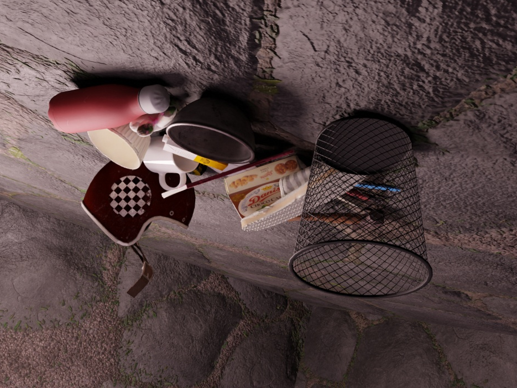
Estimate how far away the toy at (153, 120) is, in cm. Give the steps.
Endpoints: (132, 130), (177, 109)
Real size ~ 8.5 cm
Size in pixels = sqrt((177 - 132)**2 + (130 - 109)**2) = 50 px
Focal length ~ 510 px
Depth = focal length * real size / size in pixels = 510 * 8.5 / 50 = 86.7 cm
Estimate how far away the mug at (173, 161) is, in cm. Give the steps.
Endpoints: (145, 153), (186, 183)
Real size ~ 9.9 cm
Size in pixels = sqrt((186 - 145)**2 + (183 - 153)**2) = 51 px
Depth = focal length * real size / size in pixels = 510 * 9.9 / 51 = 99.0 cm
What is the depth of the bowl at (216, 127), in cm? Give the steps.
Endpoints: (166, 128), (254, 157)
Real size ~ 14.9 cm
Size in pixels = sqrt((254 - 166)**2 + (157 - 128)**2) = 93 px
Depth = focal length * real size / size in pixels = 510 * 14.9 / 93 = 81.7 cm
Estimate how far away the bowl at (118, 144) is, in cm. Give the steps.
Endpoints: (87, 131), (142, 161)
Real size ~ 11.9 cm
Size in pixels = sqrt((142 - 87)**2 + (161 - 131)**2) = 63 px
Depth = focal length * real size / size in pixels = 510 * 11.9 / 63 = 96.3 cm
